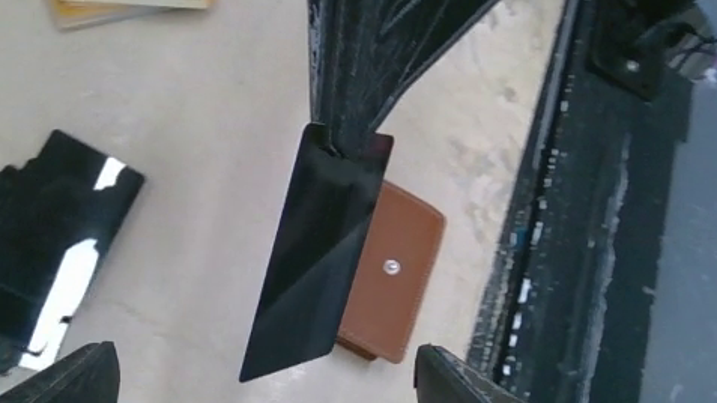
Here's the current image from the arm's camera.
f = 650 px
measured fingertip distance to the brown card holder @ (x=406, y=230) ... 10.3 in
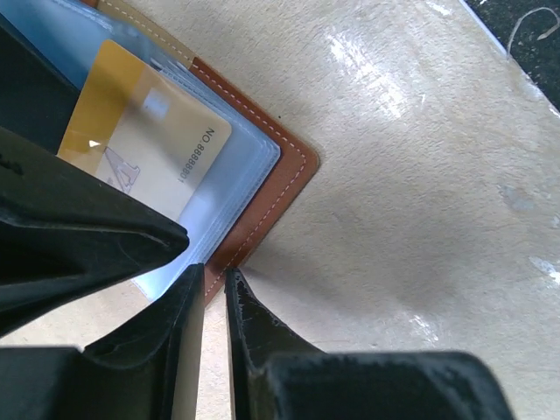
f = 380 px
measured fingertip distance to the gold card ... 2.3 in
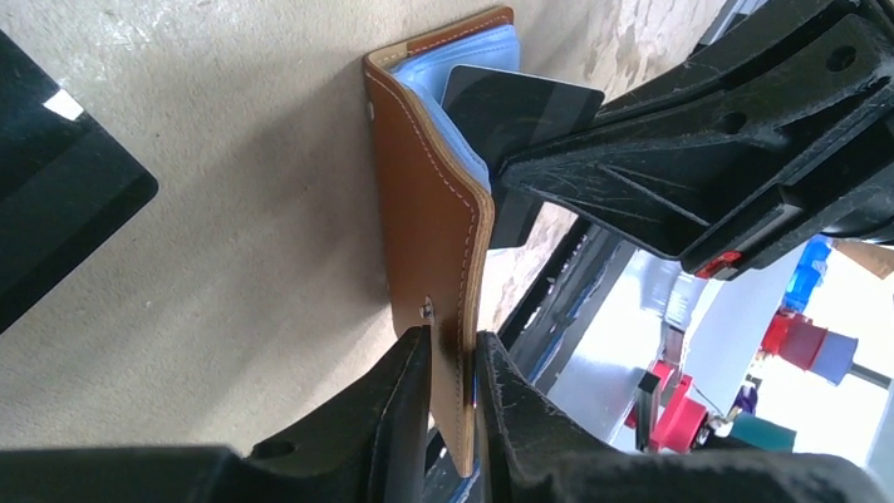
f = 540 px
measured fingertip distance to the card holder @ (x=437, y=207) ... 1.5 in
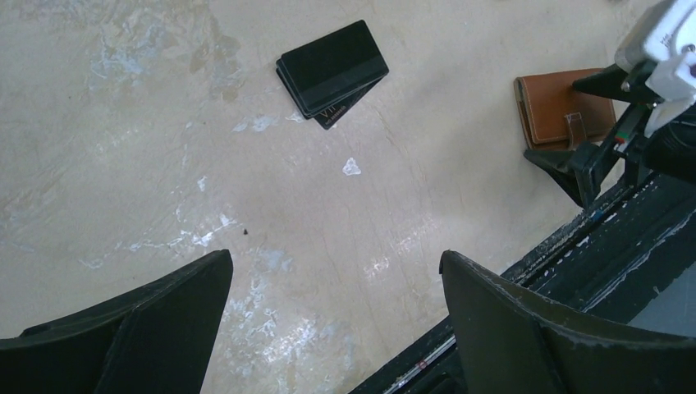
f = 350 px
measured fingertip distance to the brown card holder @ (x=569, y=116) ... 13.2 in
